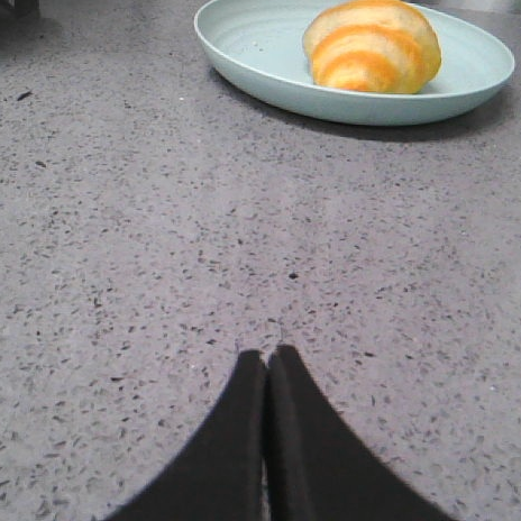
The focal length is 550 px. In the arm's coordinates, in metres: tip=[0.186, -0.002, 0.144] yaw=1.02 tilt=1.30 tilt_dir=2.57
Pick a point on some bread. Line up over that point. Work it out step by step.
Bread: pixel (372, 45)
Where the gripper would land: (267, 492)
Offset right in the image ~ 0.059 m
Offset up in the image ~ 0.236 m
Image right, in the arm's axes = (cos(yaw), sin(yaw)) = (cos(1.02), sin(1.02)) = (0.523, 0.852)
Image up, in the arm's axes = (-sin(yaw), cos(yaw)) = (-0.852, 0.523)
Move = offset right * image right + offset up * image up = 0.059 * (0.523, 0.852) + 0.236 * (-0.852, 0.523) = (-0.170, 0.174) m
New position = tip + move = (0.186, -0.002) + (-0.170, 0.174) = (0.016, 0.172) m
Length of the move = sqrt((-0.170)**2 + 0.174**2) = 0.243 m
Lined up before the move (within 0.02 m)? 0.243 >= 0.02, so no
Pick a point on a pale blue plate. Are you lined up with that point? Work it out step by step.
Pale blue plate: pixel (247, 39)
Where the gripper would land: (267, 492)
Offset right in the image ~ -0.012 m
Offset up in the image ~ 0.332 m
Image right, in the arm's axes = (cos(yaw), sin(yaw)) = (cos(1.02), sin(1.02)) = (0.523, 0.852)
Image up, in the arm's axes = (-sin(yaw), cos(yaw)) = (-0.852, 0.523)
Move = offset right * image right + offset up * image up = -0.012 * (0.523, 0.852) + 0.332 * (-0.852, 0.523) = (-0.289, 0.163) m
New position = tip + move = (0.186, -0.002) + (-0.289, 0.163) = (-0.103, 0.161) m
Length of the move = sqrt((-0.289)**2 + 0.163**2) = 0.332 m
Lined up (within 0.02 m)? 0.332 >= 0.02, so no
